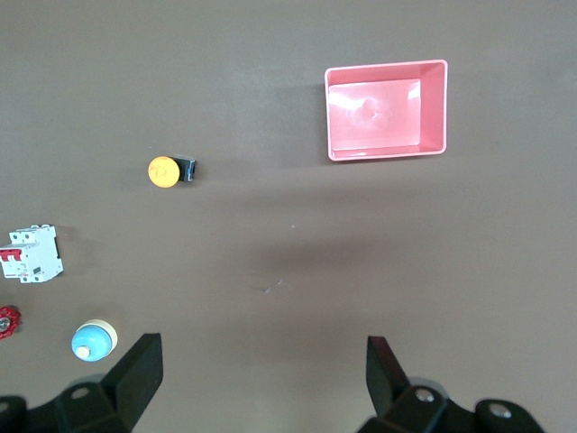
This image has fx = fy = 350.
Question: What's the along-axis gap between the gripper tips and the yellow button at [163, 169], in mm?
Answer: Looks like 283mm.

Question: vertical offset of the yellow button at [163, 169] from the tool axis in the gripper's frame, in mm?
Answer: It's 88mm up.

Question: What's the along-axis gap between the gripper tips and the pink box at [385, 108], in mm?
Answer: Looks like 341mm.

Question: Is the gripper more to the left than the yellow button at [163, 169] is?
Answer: Nope.

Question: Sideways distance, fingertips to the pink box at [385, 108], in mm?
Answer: About 145mm to the right.

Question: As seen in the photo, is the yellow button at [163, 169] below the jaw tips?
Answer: Nope.

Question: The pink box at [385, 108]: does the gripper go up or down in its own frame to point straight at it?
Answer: Move the gripper up.

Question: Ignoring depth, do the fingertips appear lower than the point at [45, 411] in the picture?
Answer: Nope.

